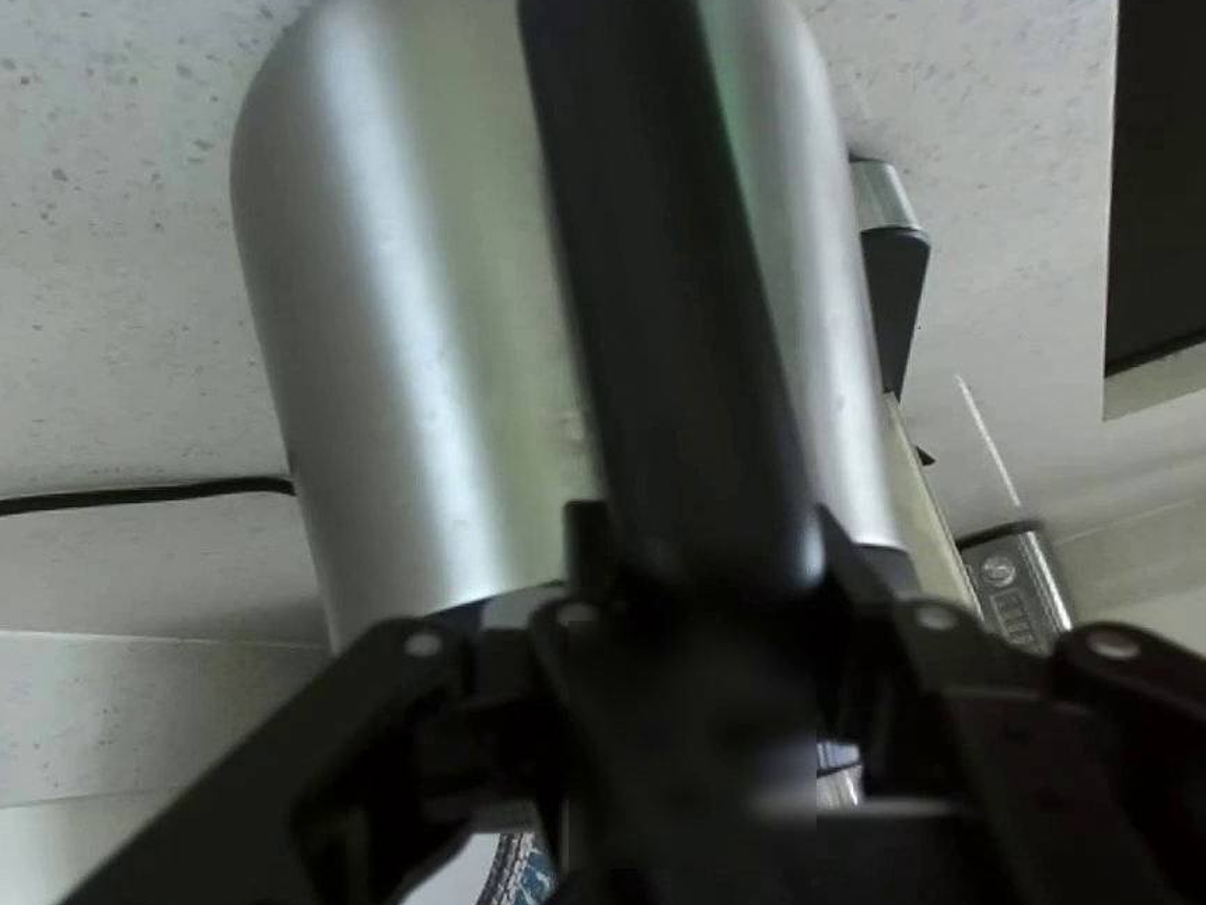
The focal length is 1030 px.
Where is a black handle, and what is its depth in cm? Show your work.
Location: (660, 259)
Endpoints: (566, 299), (758, 254)
Span in pixels = √((758 − 566)² + (299 − 254)²) = 197 px
Physical span ≈ 2.9 cm
Depth = focal length × physical span / span in pixels = 1030 × 2.9 / 197 = 15.2 cm
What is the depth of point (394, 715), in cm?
10.6
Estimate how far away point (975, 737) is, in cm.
9.6
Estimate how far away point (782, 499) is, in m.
0.14
